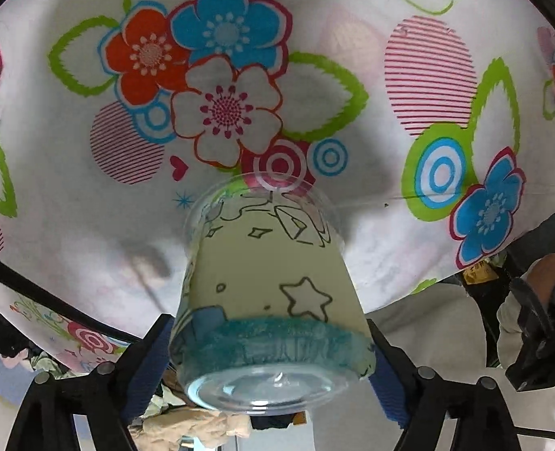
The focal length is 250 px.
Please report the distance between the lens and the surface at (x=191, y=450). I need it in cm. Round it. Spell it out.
one hundred forty centimetres
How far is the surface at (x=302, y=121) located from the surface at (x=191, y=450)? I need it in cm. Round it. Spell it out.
two hundred forty-nine centimetres
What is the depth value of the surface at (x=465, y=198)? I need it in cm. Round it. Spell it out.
twelve centimetres
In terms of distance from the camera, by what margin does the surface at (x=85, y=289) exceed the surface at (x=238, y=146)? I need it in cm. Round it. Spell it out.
three centimetres
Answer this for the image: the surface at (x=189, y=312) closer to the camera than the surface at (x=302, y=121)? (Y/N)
Y
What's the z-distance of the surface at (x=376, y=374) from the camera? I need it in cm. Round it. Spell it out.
eight centimetres
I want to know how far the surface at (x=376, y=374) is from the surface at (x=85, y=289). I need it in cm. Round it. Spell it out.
eighteen centimetres
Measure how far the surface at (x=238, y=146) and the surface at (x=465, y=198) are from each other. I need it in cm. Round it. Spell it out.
thirteen centimetres
